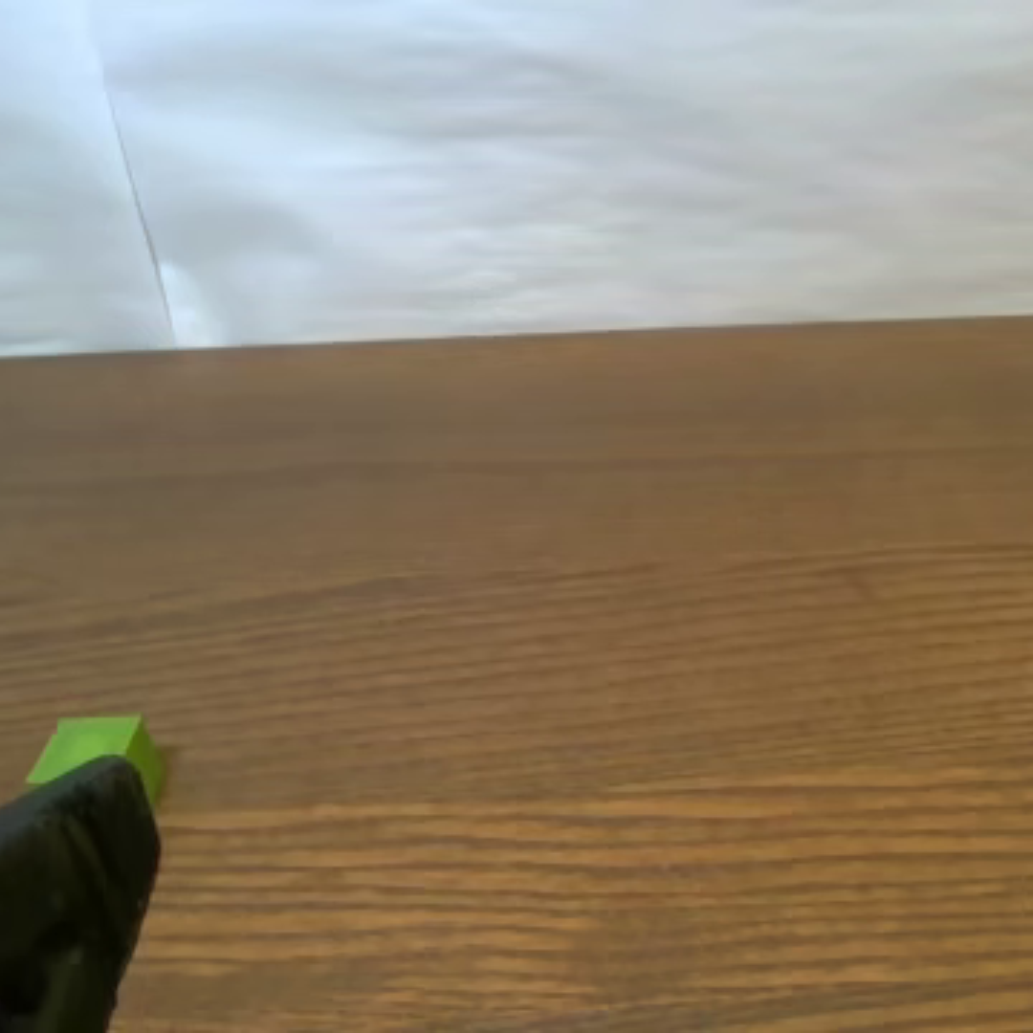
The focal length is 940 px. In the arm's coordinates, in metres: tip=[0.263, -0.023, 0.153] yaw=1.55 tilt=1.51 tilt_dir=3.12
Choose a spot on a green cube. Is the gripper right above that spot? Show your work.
Green cube: at (87, 736)
Going straight down, the gripper lands: below the image
Offset right in the image ≈ -0.174 m
Offset up in the image ≈ 0.151 m
Image right, in the arm's axes = (cos(yaw), sin(yaw)) = (cos(1.55), sin(1.55)) = (0.021, 1.000)
Image up, in the arm's axes = (-sin(yaw), cos(yaw)) = (-1.000, 0.021)
Move = offset right × image right + offset up × image up = -0.174 × (0.021, 1.000) + 0.151 × (-1.000, 0.021) = (-0.155, -0.171) m
Target = tip + move = (0.263, -0.023) + (-0.155, -0.171) = (0.108, -0.194) m
Length of the move = √((-0.155)² + (-0.171)²) = 0.231 m
Lined up (within 0.02 m)? 0.231 ≥ 0.02, so no
